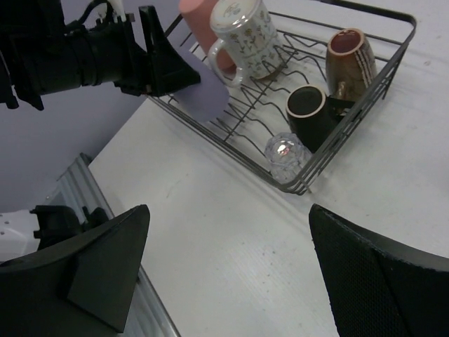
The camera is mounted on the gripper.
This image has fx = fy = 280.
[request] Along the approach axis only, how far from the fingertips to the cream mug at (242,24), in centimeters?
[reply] 33.6 cm
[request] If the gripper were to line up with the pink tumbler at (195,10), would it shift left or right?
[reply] left
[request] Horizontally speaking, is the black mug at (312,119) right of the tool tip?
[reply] yes
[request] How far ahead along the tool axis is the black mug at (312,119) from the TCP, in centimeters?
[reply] 17.6 cm
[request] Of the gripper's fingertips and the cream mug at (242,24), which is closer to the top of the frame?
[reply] the cream mug at (242,24)
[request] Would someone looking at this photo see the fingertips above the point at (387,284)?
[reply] yes
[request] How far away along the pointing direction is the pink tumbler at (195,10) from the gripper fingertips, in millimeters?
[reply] 410 mm
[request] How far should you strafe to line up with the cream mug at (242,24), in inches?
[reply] right by 0.7 in
